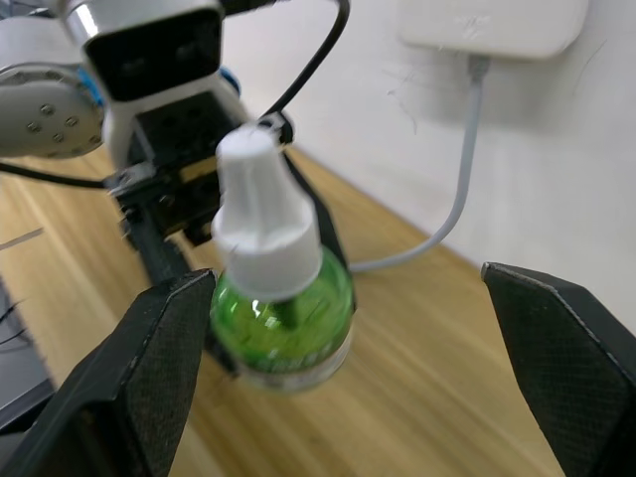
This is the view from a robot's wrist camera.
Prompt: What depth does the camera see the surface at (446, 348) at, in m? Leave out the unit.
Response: 0.28

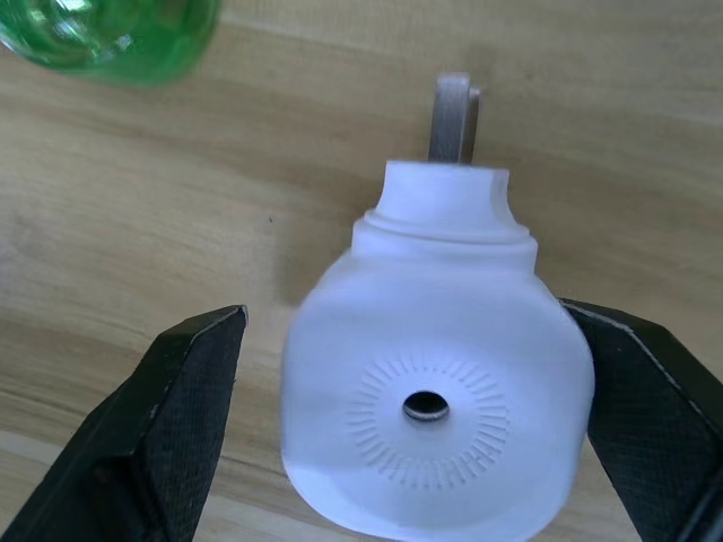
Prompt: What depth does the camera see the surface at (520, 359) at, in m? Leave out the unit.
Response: 0.07

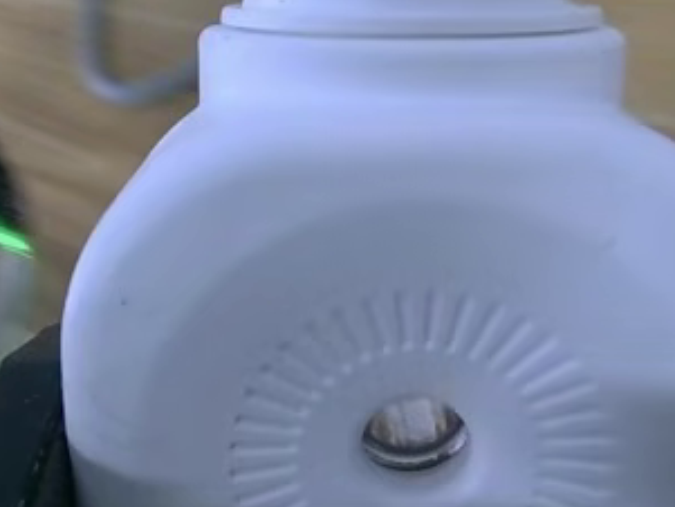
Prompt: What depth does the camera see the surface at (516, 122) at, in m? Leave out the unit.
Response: 0.07

